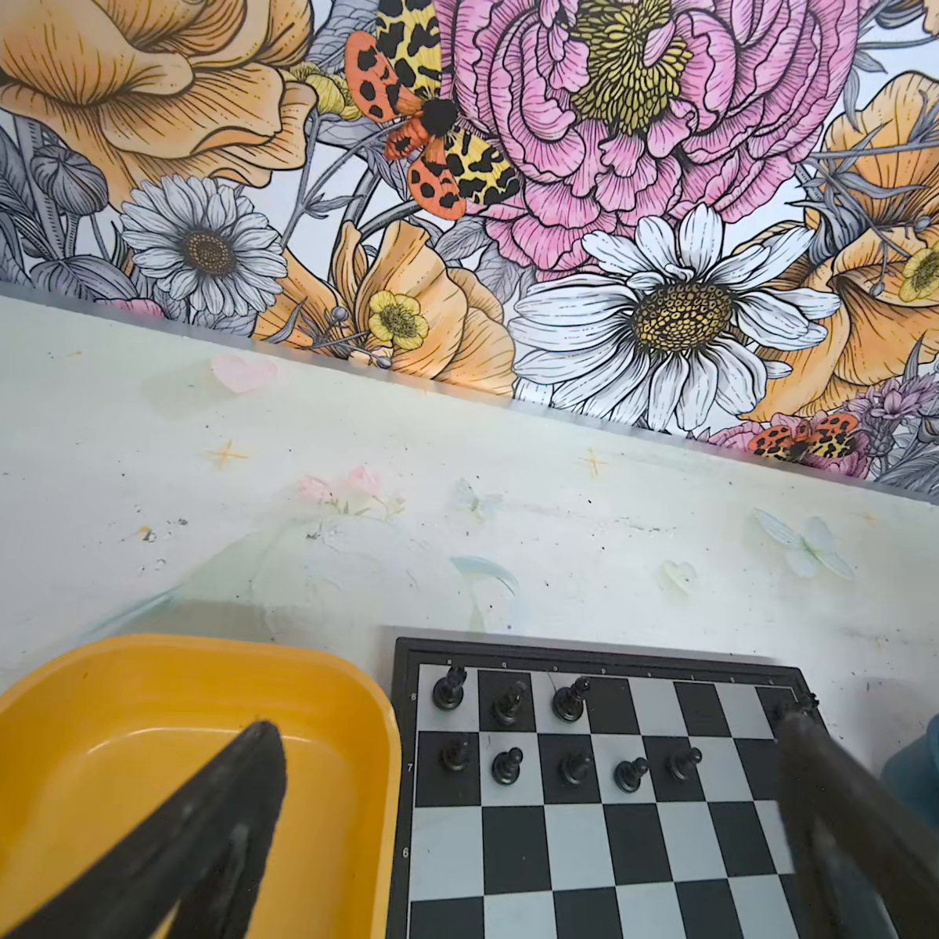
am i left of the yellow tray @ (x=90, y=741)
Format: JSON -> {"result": false}
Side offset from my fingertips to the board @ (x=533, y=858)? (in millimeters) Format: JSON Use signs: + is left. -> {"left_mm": -2}
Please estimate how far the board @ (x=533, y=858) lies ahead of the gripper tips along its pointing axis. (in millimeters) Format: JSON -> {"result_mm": 95}
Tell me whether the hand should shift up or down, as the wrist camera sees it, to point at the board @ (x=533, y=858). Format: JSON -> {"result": "down"}
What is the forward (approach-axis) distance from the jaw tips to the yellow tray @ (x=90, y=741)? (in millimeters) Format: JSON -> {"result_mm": 108}
